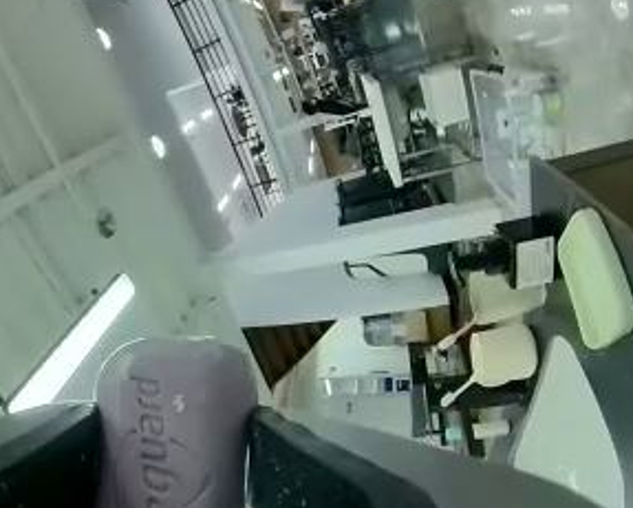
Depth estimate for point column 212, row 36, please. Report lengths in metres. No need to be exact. 6.44 metres
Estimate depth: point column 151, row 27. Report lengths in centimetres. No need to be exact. 617 centimetres
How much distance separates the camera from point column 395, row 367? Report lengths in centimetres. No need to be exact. 596 centimetres
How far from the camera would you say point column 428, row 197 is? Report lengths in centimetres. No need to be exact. 332 centimetres
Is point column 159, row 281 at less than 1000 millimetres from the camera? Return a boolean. False
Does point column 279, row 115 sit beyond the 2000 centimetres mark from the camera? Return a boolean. False
